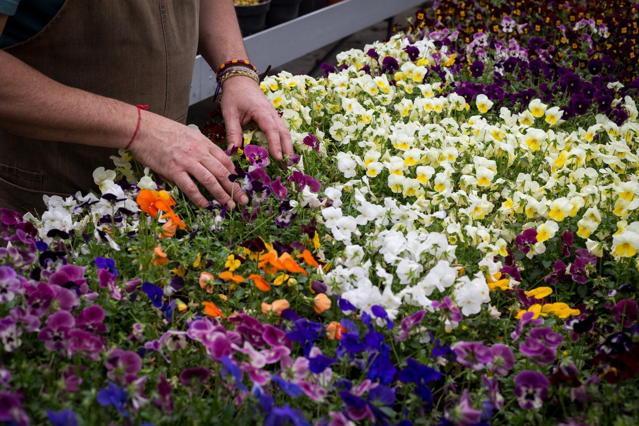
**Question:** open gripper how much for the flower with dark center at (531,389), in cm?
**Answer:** I'd put it at 4 centimeters.

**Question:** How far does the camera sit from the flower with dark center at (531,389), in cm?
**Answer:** The camera is 82 centimeters from the flower with dark center at (531,389).

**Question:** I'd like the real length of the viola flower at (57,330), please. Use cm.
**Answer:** 4 centimeters end to end.

